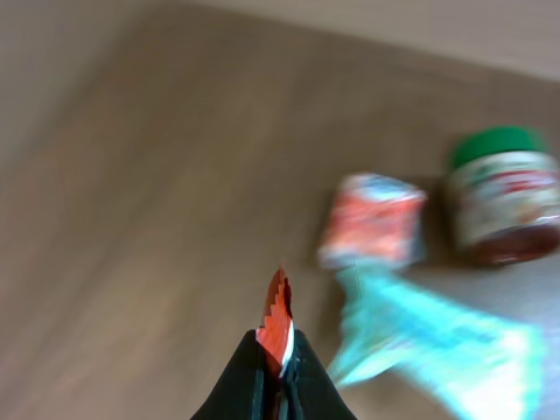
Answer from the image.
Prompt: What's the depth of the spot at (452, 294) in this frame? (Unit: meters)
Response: 0.285 m

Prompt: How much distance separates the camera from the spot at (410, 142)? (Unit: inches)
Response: 14.2 in

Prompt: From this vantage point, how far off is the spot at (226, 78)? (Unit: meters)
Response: 0.405 m

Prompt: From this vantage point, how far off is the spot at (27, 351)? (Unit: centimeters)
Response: 25.8 cm

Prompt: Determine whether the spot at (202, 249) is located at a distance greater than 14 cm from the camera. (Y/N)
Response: Y

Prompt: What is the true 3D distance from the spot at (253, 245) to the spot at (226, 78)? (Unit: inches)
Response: 7.9 in

